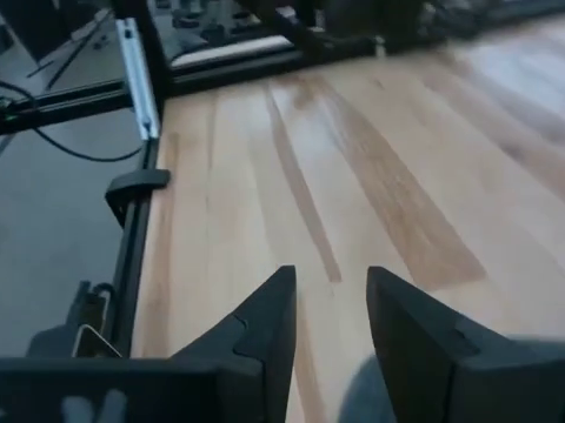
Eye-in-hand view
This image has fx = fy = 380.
What's the z-distance of the surface at (97, 233) from the camera? (in centimetres)
172.0
Let me know the depth of the surface at (75, 32). (in centimetres)
406.3
How far is the surface at (363, 229) to the surface at (51, 201)? (in centimetres)
210.0
How much distance separates the camera from the surface at (363, 229)? (in centimetres)
28.8
